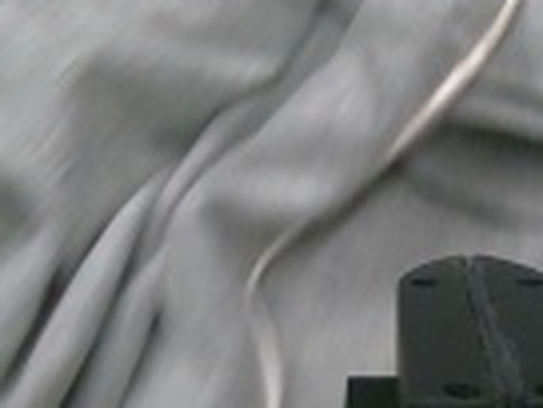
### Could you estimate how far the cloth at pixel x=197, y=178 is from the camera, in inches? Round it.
8 inches

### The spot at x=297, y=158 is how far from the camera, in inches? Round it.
7 inches

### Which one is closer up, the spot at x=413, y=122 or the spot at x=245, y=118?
the spot at x=413, y=122

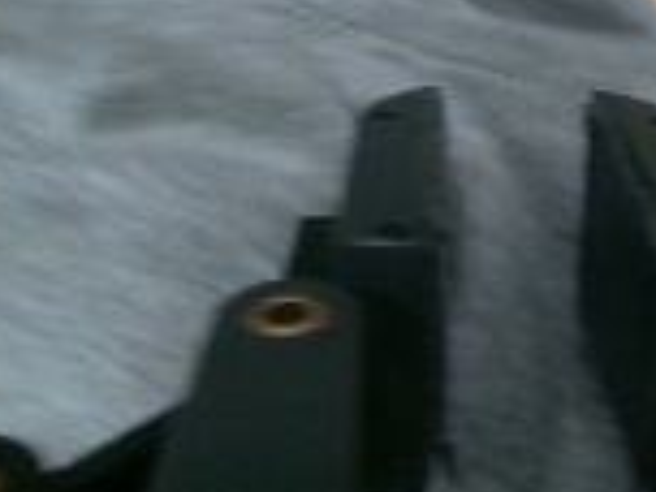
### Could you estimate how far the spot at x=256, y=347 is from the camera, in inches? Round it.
3 inches

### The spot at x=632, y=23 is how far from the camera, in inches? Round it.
4 inches

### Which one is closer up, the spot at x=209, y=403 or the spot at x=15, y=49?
the spot at x=209, y=403

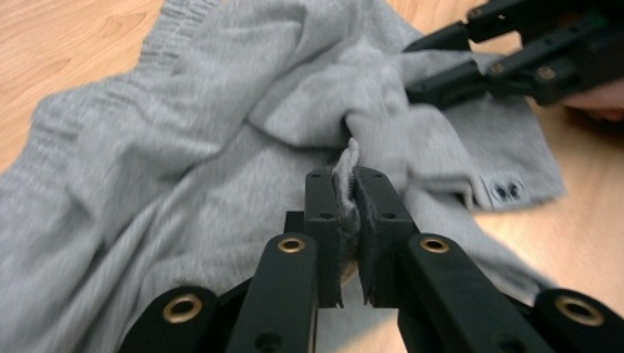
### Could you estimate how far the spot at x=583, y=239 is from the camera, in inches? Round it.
7 inches

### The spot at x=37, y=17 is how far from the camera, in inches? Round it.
10 inches

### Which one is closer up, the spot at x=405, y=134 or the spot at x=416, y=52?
the spot at x=405, y=134

